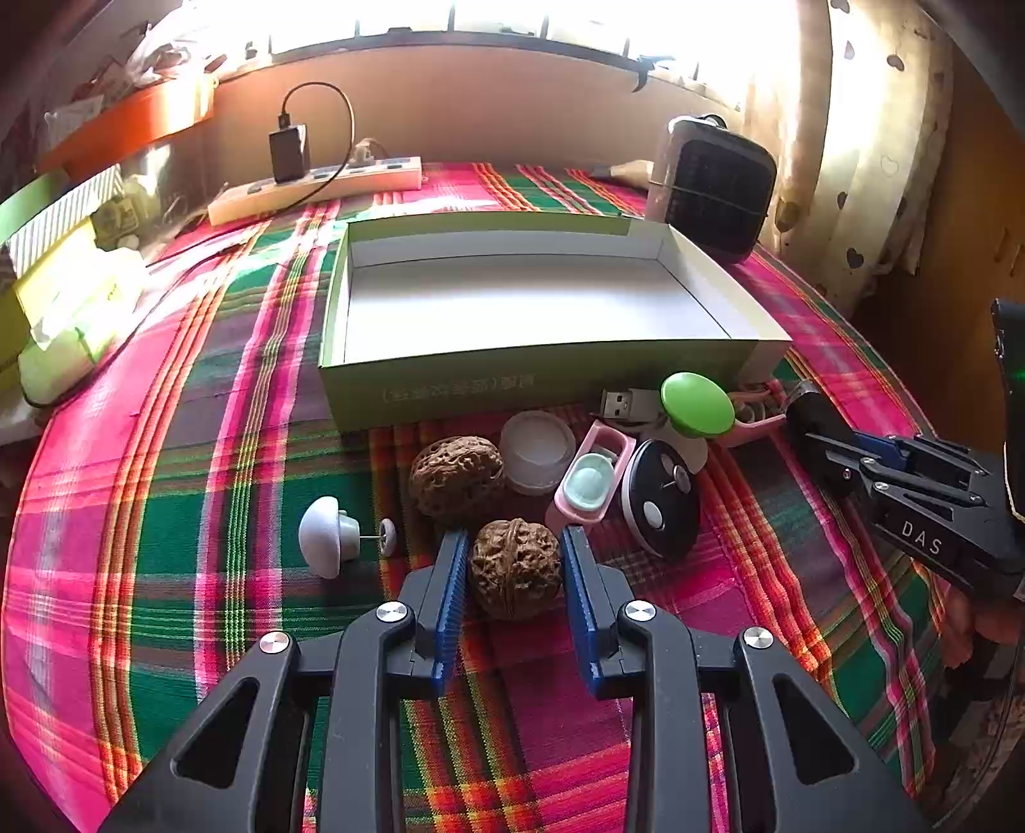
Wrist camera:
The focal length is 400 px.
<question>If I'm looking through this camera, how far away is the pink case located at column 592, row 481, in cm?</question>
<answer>12.6</answer>
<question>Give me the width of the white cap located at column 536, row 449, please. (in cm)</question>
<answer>2.6</answer>
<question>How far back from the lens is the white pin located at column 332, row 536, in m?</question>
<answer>0.103</answer>
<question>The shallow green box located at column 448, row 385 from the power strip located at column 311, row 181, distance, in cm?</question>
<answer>35.9</answer>
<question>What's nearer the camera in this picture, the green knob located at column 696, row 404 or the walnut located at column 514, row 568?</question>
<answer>walnut</answer>
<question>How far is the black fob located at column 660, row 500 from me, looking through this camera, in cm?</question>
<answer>12.6</answer>
